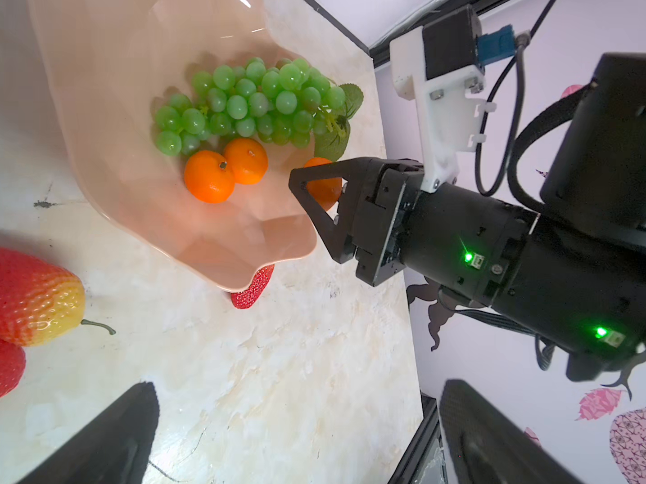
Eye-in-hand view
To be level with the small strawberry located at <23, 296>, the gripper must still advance 59 mm.
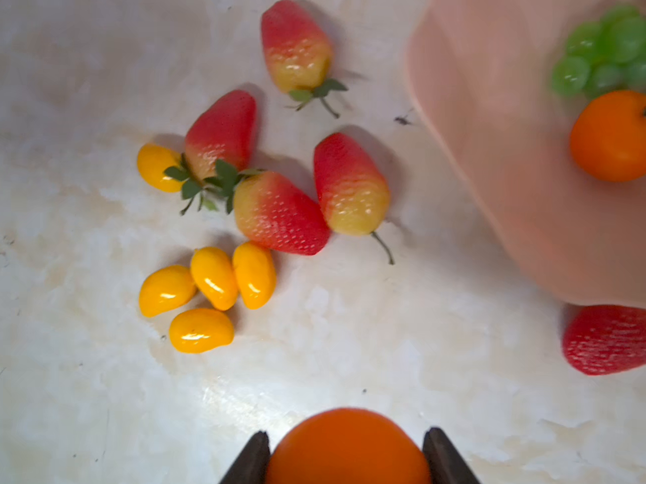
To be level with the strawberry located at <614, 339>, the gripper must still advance 72 mm.
